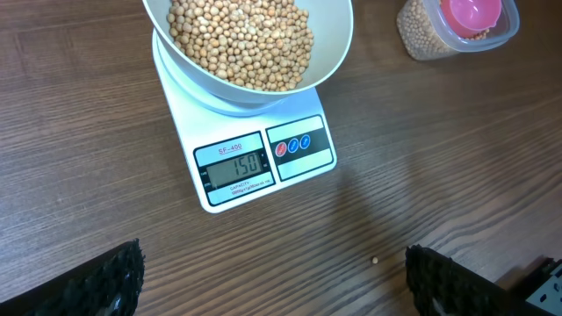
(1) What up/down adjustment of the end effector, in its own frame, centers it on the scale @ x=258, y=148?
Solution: It's 4.2 cm down in the gripper's frame.
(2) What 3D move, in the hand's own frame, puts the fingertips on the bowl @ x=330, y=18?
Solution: Go 4.5 cm right, 7.3 cm up and 22.1 cm forward.
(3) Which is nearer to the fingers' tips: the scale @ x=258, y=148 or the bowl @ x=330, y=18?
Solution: The closer one is the scale.
